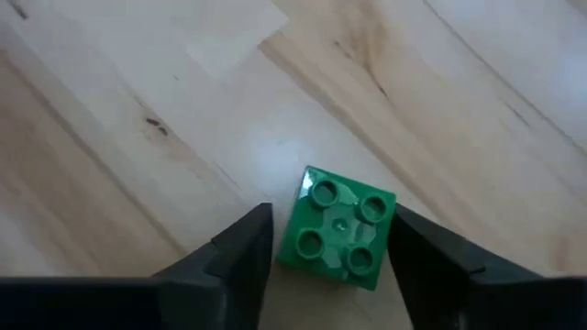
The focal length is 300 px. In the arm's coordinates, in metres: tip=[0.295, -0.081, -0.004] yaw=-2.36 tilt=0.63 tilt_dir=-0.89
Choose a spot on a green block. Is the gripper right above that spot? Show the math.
Green block: pixel (335, 238)
Where the gripper would land: (328, 216)
Offset right in the picture ≈ -0.001 m
Offset up in the picture ≈ -0.008 m
Picture right, in the arm's axes = (cos(yaw), sin(yaw)) = (cos(-2.36), sin(-2.36)) = (-0.710, -0.704)
Picture up, in the arm's axes = (-sin(yaw), cos(yaw)) = (0.704, -0.710)
Move = offset right · picture right + offset up · picture up = -0.001 · (-0.710, -0.704) + (-0.008) · (0.704, -0.710) = (-0.005, 0.006) m
Target = tip + move = (0.295, -0.081) + (-0.005, 0.006) = (0.290, -0.075) m
Distance to move = √((-0.005)² + 0.006²) = 0.008 m
Lined up (within 0.02 m)? 0.008 < 0.02, so yes
